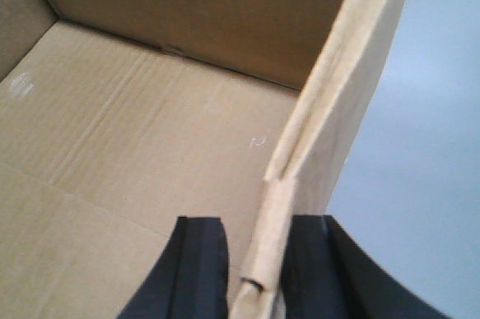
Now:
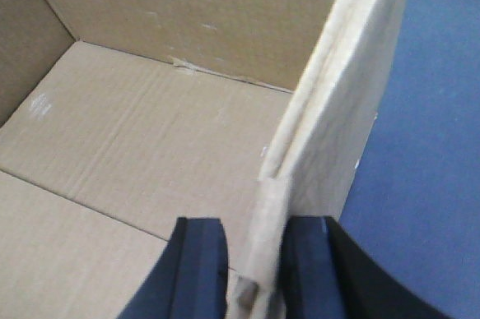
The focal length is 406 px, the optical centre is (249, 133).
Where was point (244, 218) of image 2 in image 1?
[230, 211]
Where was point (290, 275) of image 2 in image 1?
on the gripper
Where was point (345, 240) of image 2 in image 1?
on the gripper
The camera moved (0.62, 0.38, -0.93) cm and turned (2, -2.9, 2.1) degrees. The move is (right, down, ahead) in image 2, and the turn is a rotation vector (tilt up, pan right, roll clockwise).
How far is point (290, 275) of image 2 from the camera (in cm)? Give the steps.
Match in image 1: it moves with the camera, so can't triangulate
Depth ≈ 9.1 cm
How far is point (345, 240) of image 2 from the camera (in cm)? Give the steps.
Match in image 1: it moves with the camera, so can't triangulate
Depth ≈ 9.6 cm
